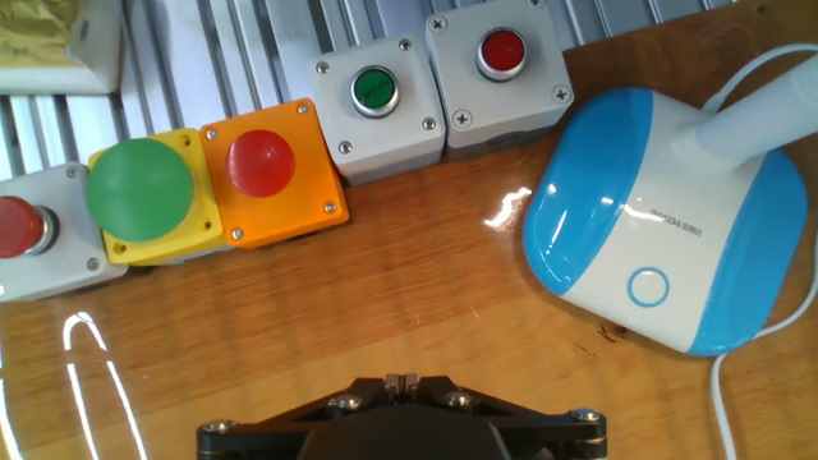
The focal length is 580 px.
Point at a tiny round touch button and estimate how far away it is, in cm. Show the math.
Pixel: (648, 286)
Edges: (628, 287), (667, 287)
Size in the image = 667 - 628 = 39 px
Real size: about 2.5 cm
Depth = focal length * real size / size in the image = 580 * 2.5 / 39 = 37.2 cm
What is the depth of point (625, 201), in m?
0.379
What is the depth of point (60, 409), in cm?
39.8
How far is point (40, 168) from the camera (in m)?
0.419
